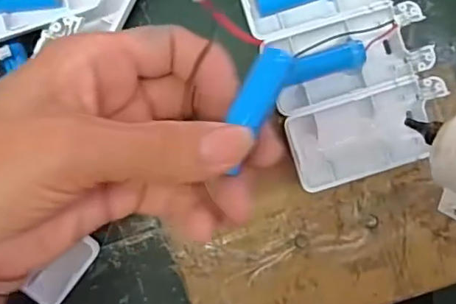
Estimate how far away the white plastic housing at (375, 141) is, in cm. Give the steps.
Endpoints: (287, 142), (448, 92)
Real size ≈ 9.7 cm
Size in pixels = √((448 - 287)² + (142 - 92)²) = 169 px
Focal length ≈ 510 px
Distance from the camera = focal length × real size / size in pixels = 510 × 9.7 / 169 = 29.3 cm
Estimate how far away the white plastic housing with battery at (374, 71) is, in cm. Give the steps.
Endpoints: (278, 105), (435, 56)
Real size ≈ 9.5 cm
Size in pixels = √((435 - 278)² + (105 - 56)²) = 164 px
Distance from the camera = focal length × real size / size in pixels = 510 × 9.5 / 164 = 29.5 cm
